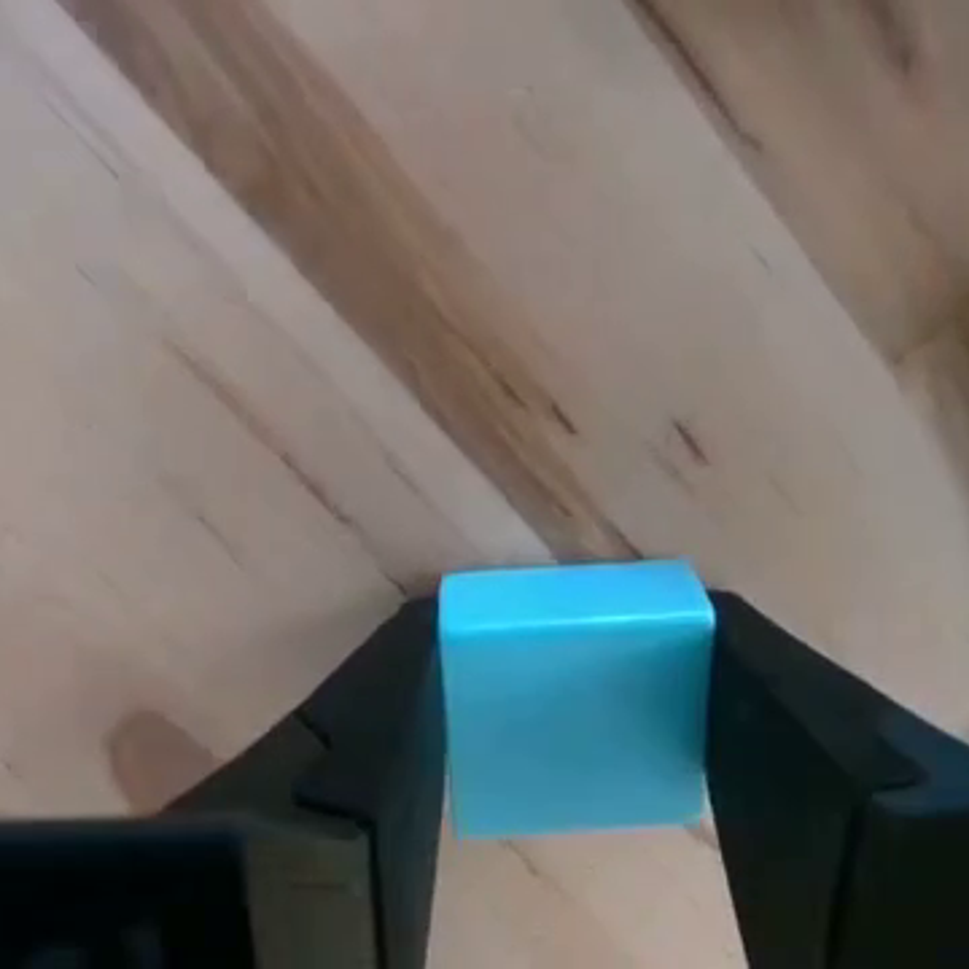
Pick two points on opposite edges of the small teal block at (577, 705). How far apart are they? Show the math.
Physical size ~ 3.1 cm
Endpoints: (571, 567), (584, 830)
Apparent size = sqrt((584 - 571)**2 + (830 - 567)**2) = 263 px
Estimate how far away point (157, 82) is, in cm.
9.2
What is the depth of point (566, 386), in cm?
10.2
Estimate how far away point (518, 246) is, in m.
0.097
